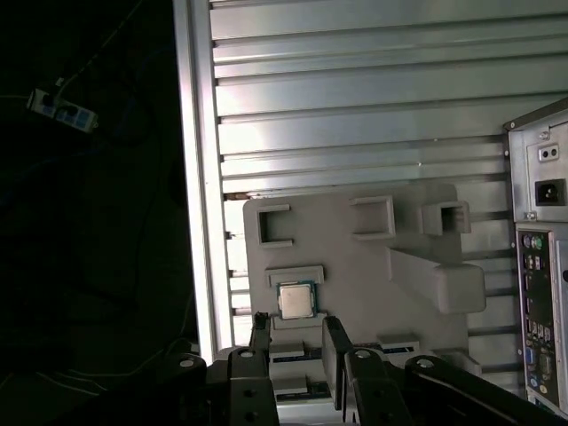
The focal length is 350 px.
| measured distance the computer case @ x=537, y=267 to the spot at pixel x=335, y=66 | 27.6 centimetres |
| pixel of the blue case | no blue case in view |
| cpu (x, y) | x=297, y=301 |
